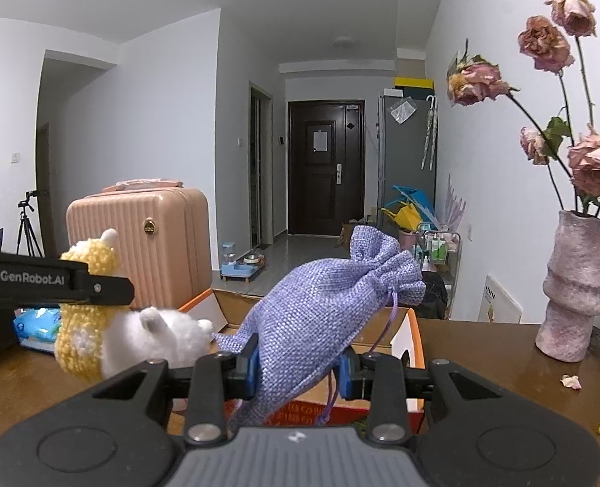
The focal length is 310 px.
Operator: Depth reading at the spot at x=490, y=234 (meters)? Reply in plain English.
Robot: Around 1.32 m.
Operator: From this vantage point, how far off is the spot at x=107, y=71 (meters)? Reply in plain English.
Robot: The depth is 2.72 m.
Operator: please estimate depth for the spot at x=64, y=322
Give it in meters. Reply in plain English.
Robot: Maybe 0.16 m.
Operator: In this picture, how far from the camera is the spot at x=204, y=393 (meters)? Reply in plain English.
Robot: Approximately 0.07 m.
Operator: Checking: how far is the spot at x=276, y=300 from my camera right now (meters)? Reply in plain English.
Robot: The camera is 0.13 m from the spot at x=276, y=300.
